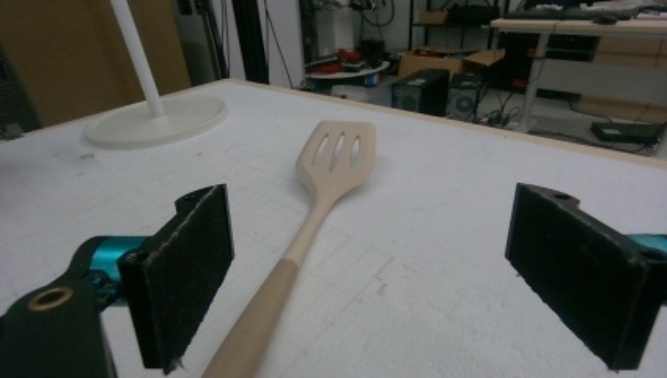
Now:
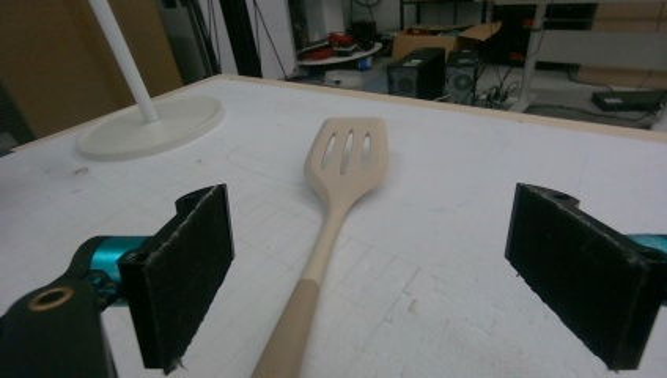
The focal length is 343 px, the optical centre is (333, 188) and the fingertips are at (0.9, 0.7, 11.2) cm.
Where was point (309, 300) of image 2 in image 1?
[287, 278]
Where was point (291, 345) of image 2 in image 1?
[264, 316]
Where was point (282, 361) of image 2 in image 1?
[254, 328]
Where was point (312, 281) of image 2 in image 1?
[292, 261]
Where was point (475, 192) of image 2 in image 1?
[455, 196]
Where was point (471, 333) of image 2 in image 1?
[432, 314]
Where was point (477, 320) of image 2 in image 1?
[439, 304]
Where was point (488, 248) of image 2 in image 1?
[459, 244]
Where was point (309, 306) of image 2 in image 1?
[286, 283]
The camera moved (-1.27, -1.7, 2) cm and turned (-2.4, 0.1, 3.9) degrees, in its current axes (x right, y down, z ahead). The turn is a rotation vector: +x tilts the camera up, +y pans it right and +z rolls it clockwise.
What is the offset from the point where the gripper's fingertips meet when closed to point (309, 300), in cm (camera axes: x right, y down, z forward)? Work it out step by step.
Match in image 1: (287, 278)
Lens distortion: small
Without the rotation = (287, 278) rotated by (2.4, -0.1, -3.9) degrees = (293, 266)
Shift in y = 266 − 300 = -34 px
Pixels from centre = 266 − 188 = 78 px
Depth = (focal length × move down − pixels from centre × move ahead) / shift = (343 × (-1.7) − 78 × 2) / (-34) = (-583.1 − 156) / (-34) = -739.1 / (-34) = 21.7 cm
Right of the camera = (x − centre x) × depth / focal length = (309 − 333) × 21.7 / 343 = -1.5 cm
Down from the camera = (y − centre y) × depth / focal length = (300 − 188) × 21.7 / 343 = 7.1 cm
From the fingertips = (right, down, depth) − fingertips = (-1.5, 7.1, 21.7) − (0.9, 0.7, 11.2) = (-2.4, 6.4, 10.5) cm
Would the fingertips close on that exact spot? no
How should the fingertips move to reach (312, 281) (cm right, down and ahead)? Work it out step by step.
Match in image 1: (292, 261)
Lens distortion: small
Without the rotation = (292, 261) rotated by (2.4, -0.1, -3.9) degrees = (296, 249)
Shift in y = 249 − 281 = -32 px
Pixels from centre = 249 − 188 = 61 px
Depth = (focal length × move down − pixels from centre × move ahead) / shift = (343 × (-1.7) − 61 × 2) / (-32) = (-583.1 − 122) / (-32) = -705.1 / (-32) = 22.0 cm
Right of the camera = (x − centre x) × depth / focal length = (312 − 333) × 22.0 / 343 = -1.3 cm
Down from the camera = (y − centre y) × depth / focal length = (281 − 188) × 22.0 / 343 = 6.0 cm
From the fingertips = (right, down, depth) − fingertips = (-1.3, 6.0, 22.0) − (0.9, 0.7, 11.2) = (-2.2, 5.3, 10.8) cm
Would the fingertips close on that exact spot? no
